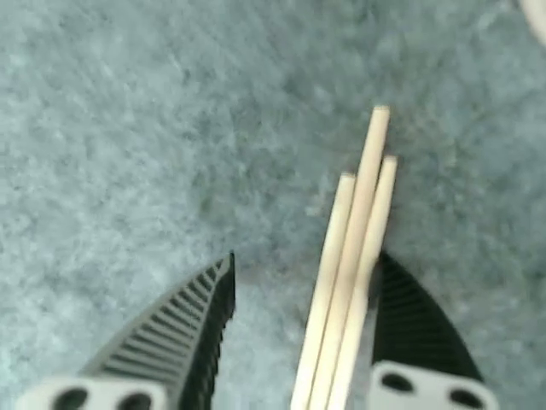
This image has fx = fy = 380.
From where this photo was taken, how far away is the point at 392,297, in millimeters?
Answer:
99 millimeters
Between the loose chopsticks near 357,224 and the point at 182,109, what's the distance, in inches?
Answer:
2.6 inches
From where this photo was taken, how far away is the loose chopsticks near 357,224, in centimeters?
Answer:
12.0 centimeters
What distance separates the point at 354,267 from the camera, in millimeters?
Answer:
124 millimeters
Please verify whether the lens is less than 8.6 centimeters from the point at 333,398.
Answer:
no
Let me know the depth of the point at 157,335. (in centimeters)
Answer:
9.2 centimeters
